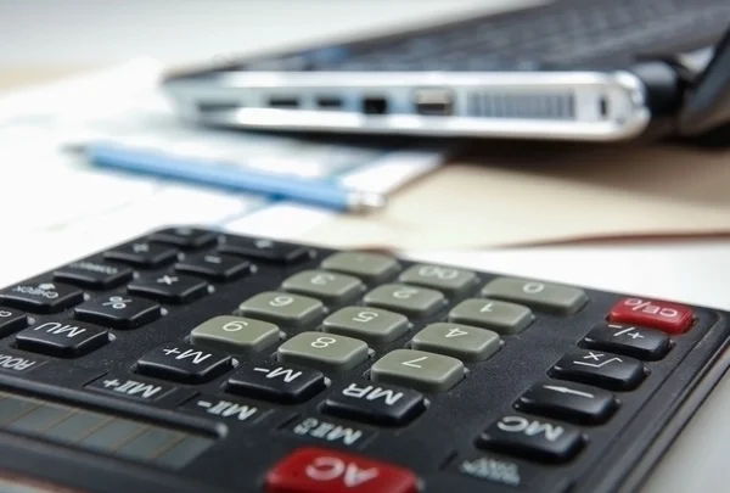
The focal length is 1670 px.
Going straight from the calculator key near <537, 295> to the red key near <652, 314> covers 0.8 in.
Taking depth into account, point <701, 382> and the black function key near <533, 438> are 1.4 in apart.
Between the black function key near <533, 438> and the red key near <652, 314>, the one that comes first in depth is the black function key.
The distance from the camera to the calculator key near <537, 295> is 10.8 in.
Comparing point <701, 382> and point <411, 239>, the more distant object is point <411, 239>.
